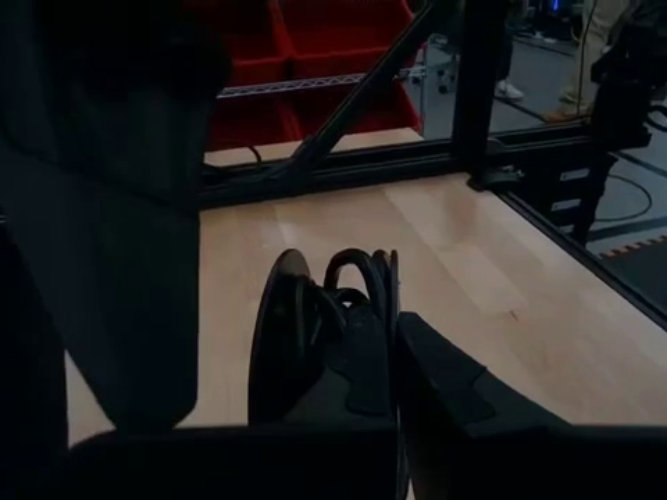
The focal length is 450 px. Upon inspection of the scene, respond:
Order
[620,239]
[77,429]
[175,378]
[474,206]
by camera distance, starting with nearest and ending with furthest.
1. [175,378]
2. [77,429]
3. [474,206]
4. [620,239]

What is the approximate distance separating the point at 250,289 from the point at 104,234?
1.064ft

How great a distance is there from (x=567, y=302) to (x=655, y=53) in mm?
407

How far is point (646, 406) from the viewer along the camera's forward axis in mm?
266

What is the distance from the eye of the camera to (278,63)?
1.849 metres

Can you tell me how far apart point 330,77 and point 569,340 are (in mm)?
1780

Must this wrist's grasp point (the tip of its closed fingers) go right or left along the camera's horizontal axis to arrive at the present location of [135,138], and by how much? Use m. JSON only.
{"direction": "left", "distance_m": 0.052}

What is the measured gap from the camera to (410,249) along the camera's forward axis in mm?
426

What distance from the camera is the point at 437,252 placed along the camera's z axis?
1.384 feet

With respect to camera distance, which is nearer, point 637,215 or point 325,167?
point 325,167

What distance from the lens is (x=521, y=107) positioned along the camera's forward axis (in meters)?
3.373

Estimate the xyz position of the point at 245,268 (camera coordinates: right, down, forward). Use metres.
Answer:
(-0.080, 0.017, 0.413)

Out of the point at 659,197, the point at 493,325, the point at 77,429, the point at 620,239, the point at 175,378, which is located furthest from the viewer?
the point at 659,197

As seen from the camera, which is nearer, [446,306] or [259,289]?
[446,306]

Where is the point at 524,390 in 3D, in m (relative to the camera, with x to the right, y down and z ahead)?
(0.123, 0.090, 0.281)

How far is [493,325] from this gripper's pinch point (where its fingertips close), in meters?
0.251

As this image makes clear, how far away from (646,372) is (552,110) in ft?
11.256

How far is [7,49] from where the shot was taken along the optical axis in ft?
0.220

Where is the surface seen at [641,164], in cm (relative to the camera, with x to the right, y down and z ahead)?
(175.9, -48.9, 247.5)

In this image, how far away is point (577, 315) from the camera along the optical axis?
336 mm

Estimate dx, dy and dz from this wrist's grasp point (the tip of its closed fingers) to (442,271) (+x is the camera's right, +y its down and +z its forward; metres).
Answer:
(0.082, -0.001, 0.287)

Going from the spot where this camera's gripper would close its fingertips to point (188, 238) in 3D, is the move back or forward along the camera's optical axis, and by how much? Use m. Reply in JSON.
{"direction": "back", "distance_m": 0.025}

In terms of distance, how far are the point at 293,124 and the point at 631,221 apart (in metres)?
1.561

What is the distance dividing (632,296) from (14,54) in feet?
1.347

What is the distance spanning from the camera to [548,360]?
301 mm

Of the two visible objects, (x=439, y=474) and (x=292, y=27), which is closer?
(x=439, y=474)

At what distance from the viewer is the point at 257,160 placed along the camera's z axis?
603mm
